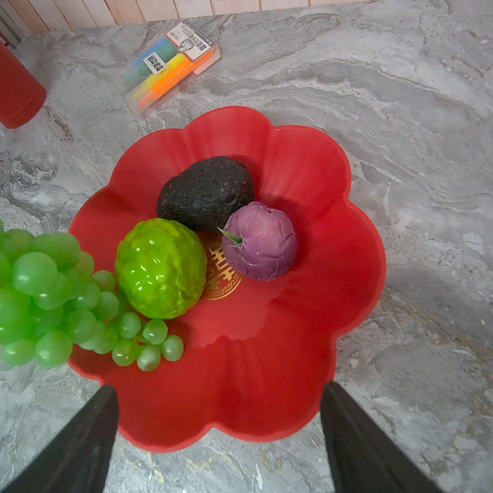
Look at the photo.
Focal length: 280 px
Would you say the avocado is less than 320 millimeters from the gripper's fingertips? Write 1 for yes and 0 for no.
1
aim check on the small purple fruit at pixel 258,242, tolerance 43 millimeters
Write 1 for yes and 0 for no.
1
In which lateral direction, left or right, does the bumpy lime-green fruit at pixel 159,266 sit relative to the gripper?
Left
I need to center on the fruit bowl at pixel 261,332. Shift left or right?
Right
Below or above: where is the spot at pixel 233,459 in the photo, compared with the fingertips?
Below
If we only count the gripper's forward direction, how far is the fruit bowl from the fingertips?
Around 107 millimeters
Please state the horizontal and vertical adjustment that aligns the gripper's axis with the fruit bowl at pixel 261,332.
Right by 31 millimeters and down by 72 millimeters
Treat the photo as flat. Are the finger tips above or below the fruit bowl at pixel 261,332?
Below
